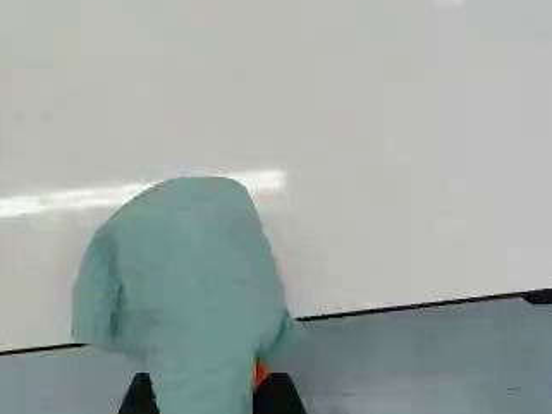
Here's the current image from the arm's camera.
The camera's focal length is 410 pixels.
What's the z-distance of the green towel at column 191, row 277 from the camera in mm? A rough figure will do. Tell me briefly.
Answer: Roughly 163 mm from the viewpoint.
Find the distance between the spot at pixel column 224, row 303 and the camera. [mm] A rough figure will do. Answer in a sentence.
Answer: The depth is 161 mm.
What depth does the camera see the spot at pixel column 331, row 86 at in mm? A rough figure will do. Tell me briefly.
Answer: Roughly 279 mm from the viewpoint.
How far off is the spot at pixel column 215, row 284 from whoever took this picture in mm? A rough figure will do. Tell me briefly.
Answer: About 164 mm from the camera.
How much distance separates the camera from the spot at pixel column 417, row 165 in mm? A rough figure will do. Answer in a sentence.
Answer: It's roughly 273 mm from the lens.
